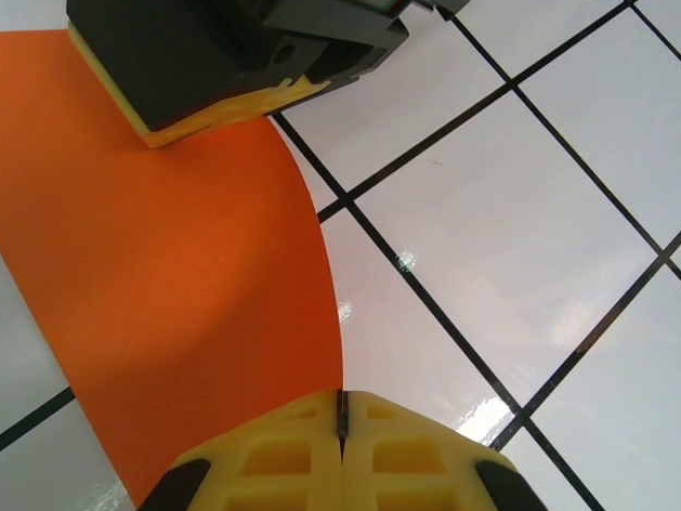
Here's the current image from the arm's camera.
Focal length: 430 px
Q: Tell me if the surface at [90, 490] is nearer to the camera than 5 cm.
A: No
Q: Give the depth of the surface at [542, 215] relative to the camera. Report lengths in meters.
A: 0.177 m, roughly.
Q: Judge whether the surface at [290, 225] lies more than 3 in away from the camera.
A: Yes
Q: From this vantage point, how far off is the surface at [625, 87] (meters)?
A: That's 0.208 m.
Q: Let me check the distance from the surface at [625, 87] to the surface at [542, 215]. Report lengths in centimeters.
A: About 9.2 cm.
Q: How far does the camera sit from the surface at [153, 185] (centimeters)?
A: Looks like 14.2 cm.
